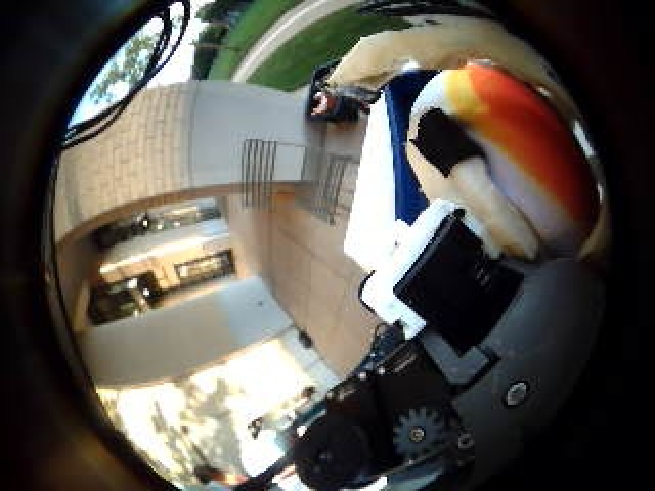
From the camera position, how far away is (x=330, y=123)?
1.323m

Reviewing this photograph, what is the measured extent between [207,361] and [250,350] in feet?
2.987

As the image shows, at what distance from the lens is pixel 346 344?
193.2 cm

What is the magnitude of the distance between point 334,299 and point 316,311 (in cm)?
61.0

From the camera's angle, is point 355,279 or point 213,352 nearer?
point 355,279

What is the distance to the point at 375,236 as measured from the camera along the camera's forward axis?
39.7 cm

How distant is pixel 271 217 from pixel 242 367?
9.350ft

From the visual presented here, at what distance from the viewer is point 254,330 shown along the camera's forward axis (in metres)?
2.825

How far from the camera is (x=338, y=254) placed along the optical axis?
1.664 meters

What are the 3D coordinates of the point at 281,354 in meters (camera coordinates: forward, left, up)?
(2.506, 0.844, -2.187)

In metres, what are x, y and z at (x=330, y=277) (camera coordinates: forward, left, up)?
(1.847, -0.064, -0.431)

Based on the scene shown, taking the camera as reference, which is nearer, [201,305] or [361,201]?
[361,201]

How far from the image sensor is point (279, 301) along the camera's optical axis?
11.355 feet

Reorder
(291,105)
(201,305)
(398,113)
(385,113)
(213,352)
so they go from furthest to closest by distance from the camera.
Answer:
(201,305), (213,352), (291,105), (385,113), (398,113)

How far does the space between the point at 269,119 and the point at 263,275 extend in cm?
367.4

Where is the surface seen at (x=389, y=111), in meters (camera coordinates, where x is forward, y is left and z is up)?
(0.210, -0.115, 0.232)

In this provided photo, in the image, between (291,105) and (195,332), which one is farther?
(195,332)

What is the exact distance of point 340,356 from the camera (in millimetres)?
2130

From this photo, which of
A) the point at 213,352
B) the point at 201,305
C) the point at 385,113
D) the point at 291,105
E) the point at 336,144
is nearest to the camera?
the point at 385,113

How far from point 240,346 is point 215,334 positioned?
0.633 metres

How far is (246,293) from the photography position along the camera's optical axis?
12.053ft

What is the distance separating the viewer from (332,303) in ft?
6.384

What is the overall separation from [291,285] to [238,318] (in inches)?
65.53
